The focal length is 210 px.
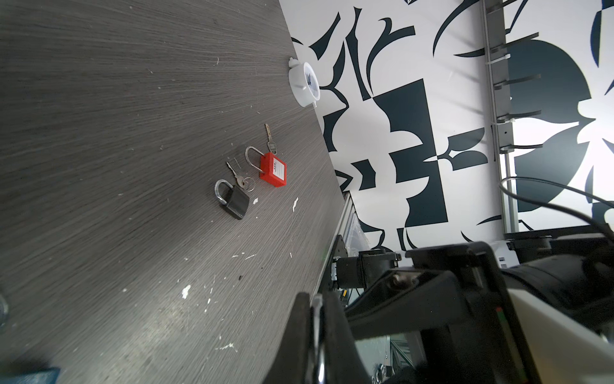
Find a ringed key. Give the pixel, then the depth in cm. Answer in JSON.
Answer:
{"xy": [241, 180], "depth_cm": 29.4}

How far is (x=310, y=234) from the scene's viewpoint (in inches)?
17.73

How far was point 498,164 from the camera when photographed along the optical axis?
58.5 centimetres

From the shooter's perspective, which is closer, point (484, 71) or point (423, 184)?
point (484, 71)

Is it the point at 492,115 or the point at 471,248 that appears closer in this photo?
the point at 471,248

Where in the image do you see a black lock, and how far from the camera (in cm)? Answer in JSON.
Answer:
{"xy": [234, 200], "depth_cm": 26.2}

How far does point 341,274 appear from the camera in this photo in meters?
0.472

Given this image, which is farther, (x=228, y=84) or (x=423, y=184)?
(x=423, y=184)

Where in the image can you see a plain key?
(272,147)

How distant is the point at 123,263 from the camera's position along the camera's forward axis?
6.45 inches

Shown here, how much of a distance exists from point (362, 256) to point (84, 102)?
445mm

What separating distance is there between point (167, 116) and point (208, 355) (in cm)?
22.5

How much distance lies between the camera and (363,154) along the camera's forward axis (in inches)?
27.31

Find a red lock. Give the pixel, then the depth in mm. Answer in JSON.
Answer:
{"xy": [272, 172], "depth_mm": 333}

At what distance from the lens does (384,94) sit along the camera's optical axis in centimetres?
61.1

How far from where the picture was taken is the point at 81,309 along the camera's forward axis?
0.140m

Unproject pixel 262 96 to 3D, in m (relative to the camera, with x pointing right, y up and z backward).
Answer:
(-0.093, 0.145, -0.383)

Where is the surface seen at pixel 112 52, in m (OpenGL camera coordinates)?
(-0.174, 0.105, -0.184)

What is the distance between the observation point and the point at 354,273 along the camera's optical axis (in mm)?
457

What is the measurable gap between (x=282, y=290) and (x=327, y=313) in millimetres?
279

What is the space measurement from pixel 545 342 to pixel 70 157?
28.4 cm
